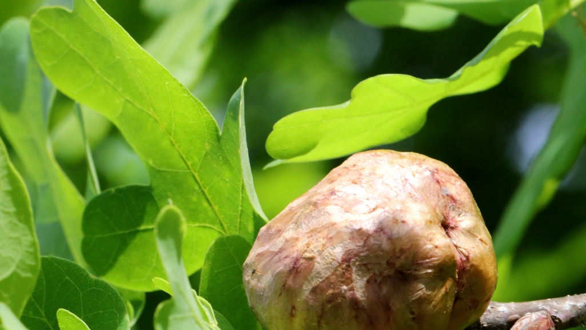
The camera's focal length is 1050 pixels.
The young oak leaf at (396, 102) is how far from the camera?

14.0 cm

